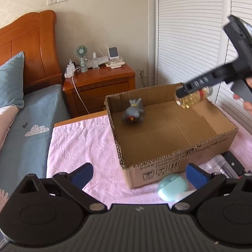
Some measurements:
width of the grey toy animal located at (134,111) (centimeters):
4.9
